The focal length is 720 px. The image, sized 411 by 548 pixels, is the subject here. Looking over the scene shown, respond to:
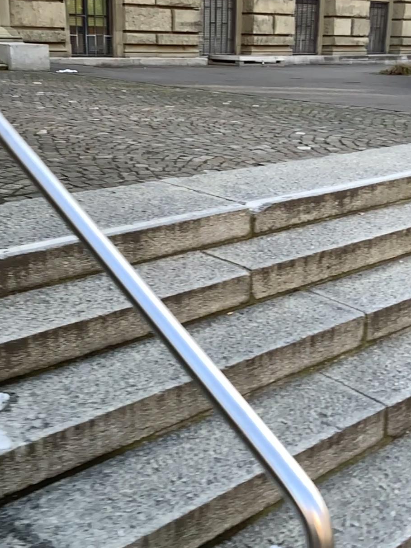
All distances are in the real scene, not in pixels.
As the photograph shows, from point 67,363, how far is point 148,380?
0.27 m

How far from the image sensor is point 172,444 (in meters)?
2.17

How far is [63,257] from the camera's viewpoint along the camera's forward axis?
260 cm

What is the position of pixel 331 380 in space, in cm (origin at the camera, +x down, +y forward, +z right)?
(38, 259, 46)

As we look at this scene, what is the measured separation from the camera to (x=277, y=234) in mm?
3251

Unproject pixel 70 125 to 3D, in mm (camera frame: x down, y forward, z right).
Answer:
(-1021, 4913, -928)

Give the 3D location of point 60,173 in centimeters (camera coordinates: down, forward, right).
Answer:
(-51, 360, -73)

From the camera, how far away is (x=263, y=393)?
241 cm

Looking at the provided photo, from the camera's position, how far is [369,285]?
10.2 feet

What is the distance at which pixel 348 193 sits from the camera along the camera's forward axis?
376 centimetres

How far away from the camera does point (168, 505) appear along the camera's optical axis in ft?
6.26

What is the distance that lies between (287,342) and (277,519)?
677 mm

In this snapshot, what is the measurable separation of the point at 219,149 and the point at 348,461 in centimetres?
255

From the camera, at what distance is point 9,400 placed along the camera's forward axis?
2072 millimetres

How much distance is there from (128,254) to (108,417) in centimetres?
88

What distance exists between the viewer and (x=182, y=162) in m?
4.03
